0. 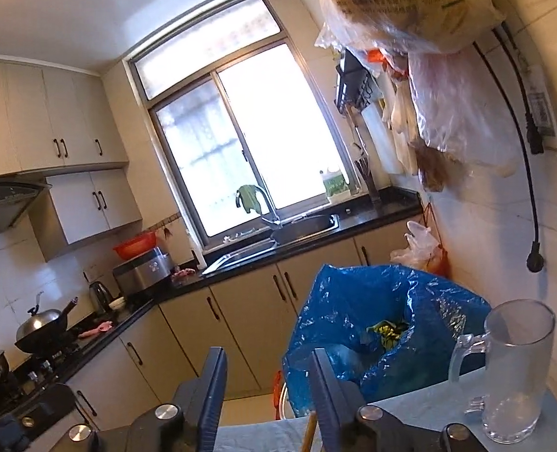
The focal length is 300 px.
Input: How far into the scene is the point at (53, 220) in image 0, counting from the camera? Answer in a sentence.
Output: The camera is separated from the point at (53, 220) in image 0 by 1.30 meters.
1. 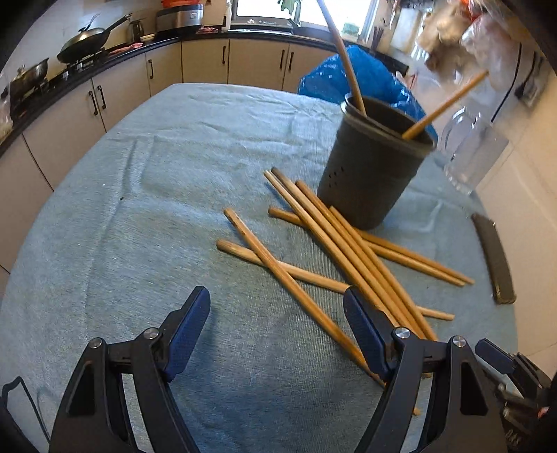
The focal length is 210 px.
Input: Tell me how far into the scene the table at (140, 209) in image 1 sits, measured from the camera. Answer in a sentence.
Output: The table at (140, 209) in image 1 has a depth from the camera of 0.17 meters.
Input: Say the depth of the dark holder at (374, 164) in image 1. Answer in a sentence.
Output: The dark holder at (374, 164) in image 1 lies at roughly 0.14 meters from the camera.
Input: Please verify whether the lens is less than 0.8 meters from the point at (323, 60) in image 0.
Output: no
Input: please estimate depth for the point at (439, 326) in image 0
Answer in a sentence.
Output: The distance between the camera and the point at (439, 326) in image 0 comes out to 0.44 meters.
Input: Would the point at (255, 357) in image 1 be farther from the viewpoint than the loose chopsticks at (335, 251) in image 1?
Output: no
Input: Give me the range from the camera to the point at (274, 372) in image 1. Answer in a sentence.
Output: By my estimate, the point at (274, 372) in image 1 is 0.12 meters from the camera.
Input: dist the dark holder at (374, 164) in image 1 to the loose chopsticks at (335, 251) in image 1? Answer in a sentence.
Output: Between the dark holder at (374, 164) in image 1 and the loose chopsticks at (335, 251) in image 1, the distance is 0.07 meters.
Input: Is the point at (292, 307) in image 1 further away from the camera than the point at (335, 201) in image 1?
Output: no
